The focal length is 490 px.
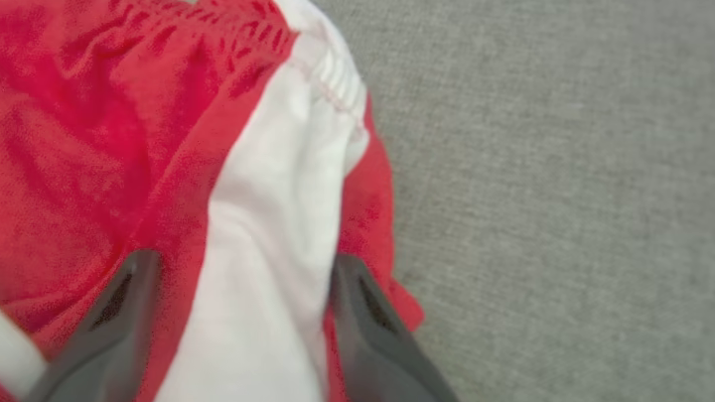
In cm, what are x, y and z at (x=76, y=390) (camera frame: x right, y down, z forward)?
(-4.2, 2.8, 6.4)

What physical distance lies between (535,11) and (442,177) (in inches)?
2.69

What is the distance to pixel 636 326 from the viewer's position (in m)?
0.116

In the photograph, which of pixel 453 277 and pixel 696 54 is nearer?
pixel 453 277

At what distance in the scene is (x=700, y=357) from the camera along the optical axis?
113 mm

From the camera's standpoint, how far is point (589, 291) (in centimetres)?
11.9

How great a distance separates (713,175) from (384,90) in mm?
83

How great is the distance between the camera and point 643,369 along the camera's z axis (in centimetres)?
11.1

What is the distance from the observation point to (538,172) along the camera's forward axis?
0.135m

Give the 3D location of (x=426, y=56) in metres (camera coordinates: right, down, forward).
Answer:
(0.019, -0.043, 0.156)

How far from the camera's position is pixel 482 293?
118mm

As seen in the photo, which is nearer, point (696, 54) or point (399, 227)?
point (399, 227)

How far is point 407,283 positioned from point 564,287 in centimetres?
3.4

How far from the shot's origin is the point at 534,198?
131 mm

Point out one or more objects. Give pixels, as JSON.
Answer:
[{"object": "gathered waistband", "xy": [173, 10]}, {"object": "white band", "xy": [251, 364]}]

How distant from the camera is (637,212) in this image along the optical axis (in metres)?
0.130

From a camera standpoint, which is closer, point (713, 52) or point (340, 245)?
point (340, 245)

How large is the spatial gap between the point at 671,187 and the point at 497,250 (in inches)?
1.79
